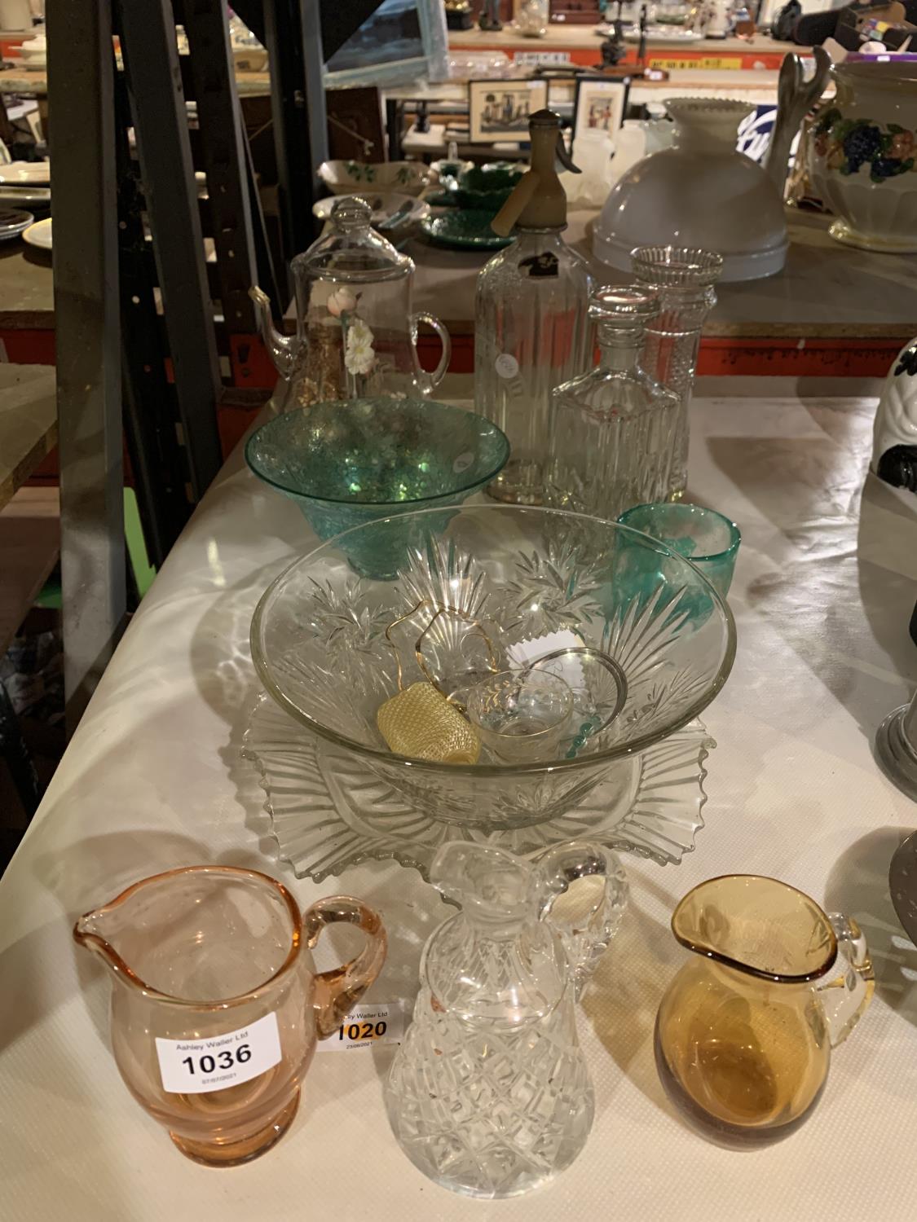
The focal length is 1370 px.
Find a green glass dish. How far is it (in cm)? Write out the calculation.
Position in the image: (376, 467)
Edges: (256, 472), (505, 462)
Size in pixels = √((505 - 256)² + (472 - 462)²) = 249 px
True size ≈ 17.3 cm
Depth = focal length · true size / size in pixels = 1370 · 17.3 / 249 = 95.2 cm
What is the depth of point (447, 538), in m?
0.854
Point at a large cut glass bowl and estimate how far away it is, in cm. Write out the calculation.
Position in the image: (496, 630)
Edges: (251, 640), (735, 644)
Size in pixels = √((735 - 251)² + (644 - 640)²) = 484 px
True size ≈ 27.8 cm
Depth = focal length · true size / size in pixels = 1370 · 27.8 / 484 = 78.7 cm
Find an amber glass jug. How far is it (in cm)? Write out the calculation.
Position in the image: (222, 1000)
Edges: (218, 1163), (225, 868)
Size in pixels = √((225 - 218)² + (1163 - 868)²) = 295 px
True size ≈ 12.5 cm
Depth = focal length · true size / size in pixels = 1370 · 12.5 / 295 = 58.1 cm
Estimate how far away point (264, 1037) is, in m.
0.562
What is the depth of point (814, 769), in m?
0.764
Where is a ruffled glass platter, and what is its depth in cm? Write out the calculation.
Position in the image: (389, 828)
Edges: (264, 802), (701, 809)
Size in pixels = √((701 - 264)² + (809 - 802)²) = 437 px
True size ≈ 22.2 cm
Depth = focal length · true size / size in pixels = 1370 · 22.2 / 437 = 69.6 cm
